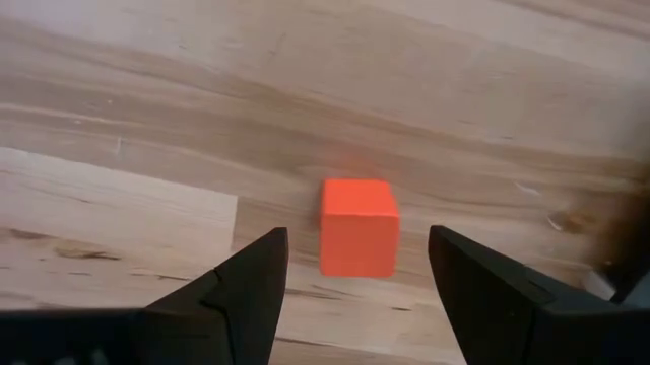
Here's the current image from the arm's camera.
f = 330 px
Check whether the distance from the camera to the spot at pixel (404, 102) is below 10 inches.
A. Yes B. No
A
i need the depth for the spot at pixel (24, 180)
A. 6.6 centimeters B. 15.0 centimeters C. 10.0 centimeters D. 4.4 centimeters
B
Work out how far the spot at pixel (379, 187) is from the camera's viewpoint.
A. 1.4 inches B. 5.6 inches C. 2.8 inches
B
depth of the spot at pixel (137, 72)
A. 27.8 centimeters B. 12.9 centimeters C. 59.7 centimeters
B
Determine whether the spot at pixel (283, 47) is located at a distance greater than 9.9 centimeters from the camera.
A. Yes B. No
A
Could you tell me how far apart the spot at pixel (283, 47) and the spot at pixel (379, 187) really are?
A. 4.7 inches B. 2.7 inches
B
